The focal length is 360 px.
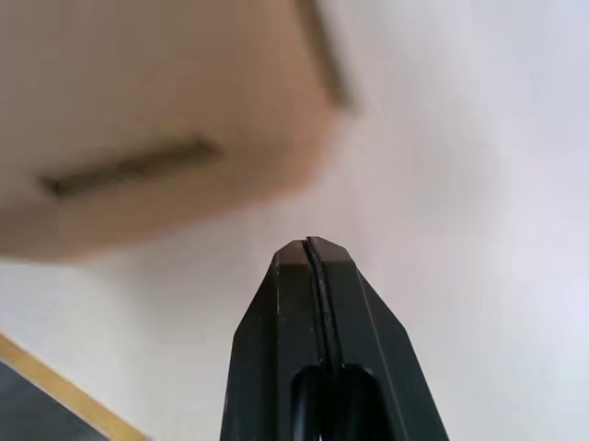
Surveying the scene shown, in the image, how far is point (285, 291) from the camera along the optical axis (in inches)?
2.65

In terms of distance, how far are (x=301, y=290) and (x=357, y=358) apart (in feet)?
0.05

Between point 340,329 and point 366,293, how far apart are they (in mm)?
11

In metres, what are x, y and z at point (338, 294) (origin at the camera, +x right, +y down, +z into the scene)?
(0.009, 0.014, 0.066)

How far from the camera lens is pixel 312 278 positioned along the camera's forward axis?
0.07m

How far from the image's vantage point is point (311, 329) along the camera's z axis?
0.06m

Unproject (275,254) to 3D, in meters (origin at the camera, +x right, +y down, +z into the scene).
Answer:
(-0.003, 0.007, 0.077)

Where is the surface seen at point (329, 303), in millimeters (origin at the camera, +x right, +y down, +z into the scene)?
(7, 15, 65)

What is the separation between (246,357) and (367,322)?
21 millimetres

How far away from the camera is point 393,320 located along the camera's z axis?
0.07 meters

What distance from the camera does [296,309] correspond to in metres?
0.06

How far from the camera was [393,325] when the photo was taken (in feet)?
0.21

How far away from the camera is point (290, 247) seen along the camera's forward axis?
0.08 m

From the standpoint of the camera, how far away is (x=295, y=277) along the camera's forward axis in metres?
0.07

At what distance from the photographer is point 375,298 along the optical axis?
69 millimetres
